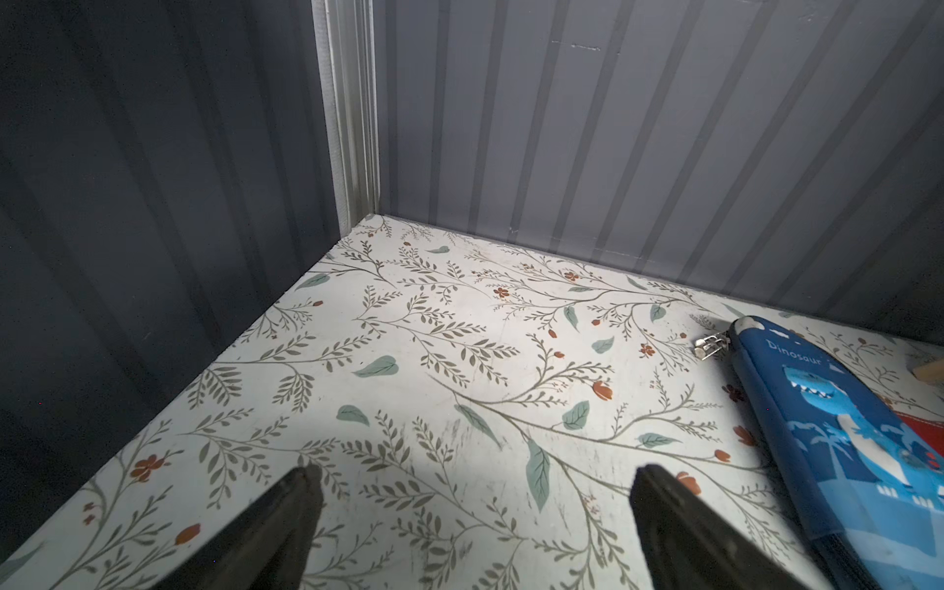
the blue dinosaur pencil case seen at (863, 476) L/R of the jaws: Right.
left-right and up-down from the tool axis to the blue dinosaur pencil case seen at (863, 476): Right by 8.9 in, down by 3.4 in.
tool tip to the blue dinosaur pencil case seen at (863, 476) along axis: 2.5 in.
